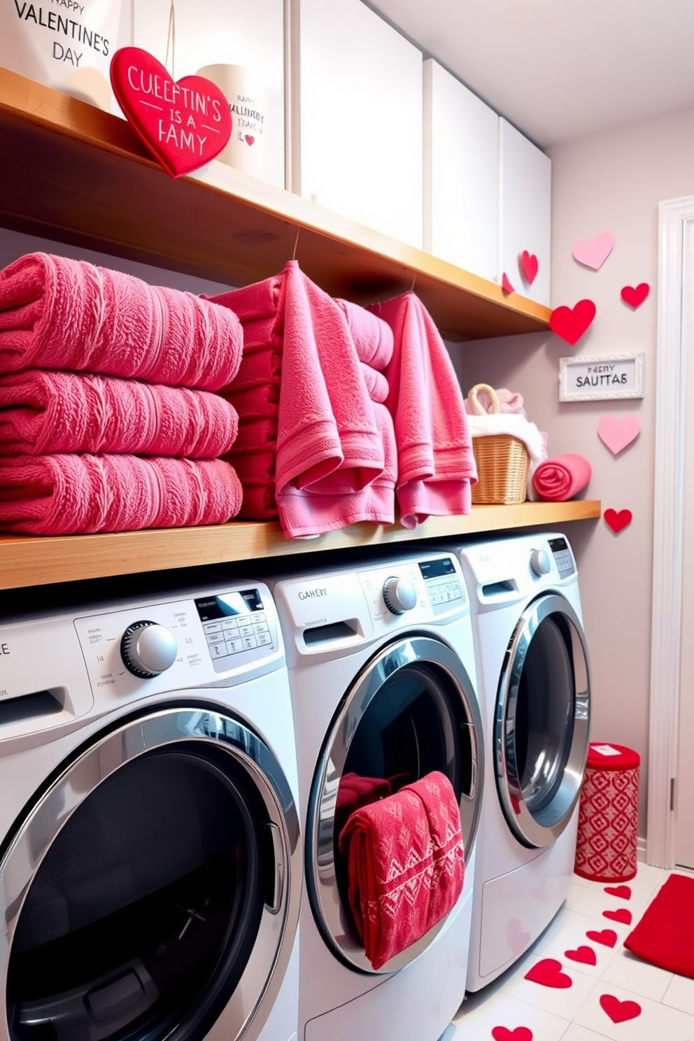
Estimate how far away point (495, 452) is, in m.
2.05
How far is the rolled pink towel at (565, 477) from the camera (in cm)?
225.6
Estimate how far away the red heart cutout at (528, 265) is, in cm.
225.8
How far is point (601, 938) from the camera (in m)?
1.95
